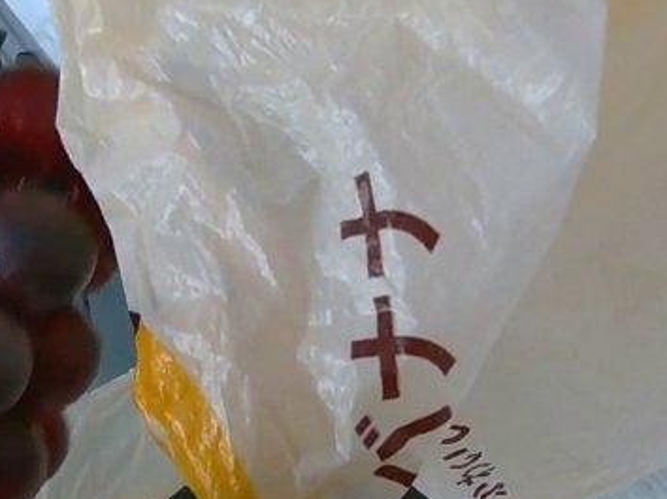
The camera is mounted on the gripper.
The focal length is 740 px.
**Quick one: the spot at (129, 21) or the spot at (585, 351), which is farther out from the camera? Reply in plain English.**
The spot at (585, 351) is deeper.

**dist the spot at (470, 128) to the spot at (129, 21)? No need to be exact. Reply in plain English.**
Somewhere around 4cm.

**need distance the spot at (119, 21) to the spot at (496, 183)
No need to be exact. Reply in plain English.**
About 4cm.

